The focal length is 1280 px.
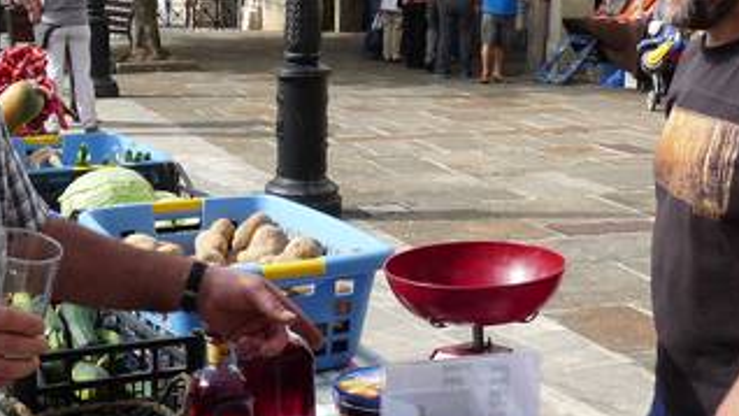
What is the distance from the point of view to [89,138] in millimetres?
5388

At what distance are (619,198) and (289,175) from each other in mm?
2645

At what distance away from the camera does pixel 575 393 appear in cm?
564

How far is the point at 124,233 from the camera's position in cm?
386

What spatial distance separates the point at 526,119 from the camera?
14.1 metres

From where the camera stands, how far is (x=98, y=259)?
93.1 inches

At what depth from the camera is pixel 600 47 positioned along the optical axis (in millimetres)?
17721

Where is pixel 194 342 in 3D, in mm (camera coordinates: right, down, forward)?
(-380, 292, 2761)

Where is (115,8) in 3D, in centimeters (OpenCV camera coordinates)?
(-464, -364, 2326)

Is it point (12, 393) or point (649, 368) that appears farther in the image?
point (649, 368)

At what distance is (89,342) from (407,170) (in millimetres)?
8191

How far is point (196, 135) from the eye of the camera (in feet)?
42.6

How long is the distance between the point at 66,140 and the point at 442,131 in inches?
321

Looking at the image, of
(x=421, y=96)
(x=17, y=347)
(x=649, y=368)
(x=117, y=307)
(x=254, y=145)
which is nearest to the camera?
(x=17, y=347)

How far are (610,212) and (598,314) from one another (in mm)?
2631

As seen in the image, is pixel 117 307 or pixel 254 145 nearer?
pixel 117 307

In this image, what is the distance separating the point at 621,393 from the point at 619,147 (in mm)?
6792

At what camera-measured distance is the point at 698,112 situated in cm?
243

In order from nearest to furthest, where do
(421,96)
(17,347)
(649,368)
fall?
(17,347), (649,368), (421,96)

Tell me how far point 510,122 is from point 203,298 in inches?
460

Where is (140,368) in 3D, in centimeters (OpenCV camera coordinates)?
(-49, 35, 275)

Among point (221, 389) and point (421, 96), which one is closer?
point (221, 389)

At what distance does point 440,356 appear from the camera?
2.41 meters
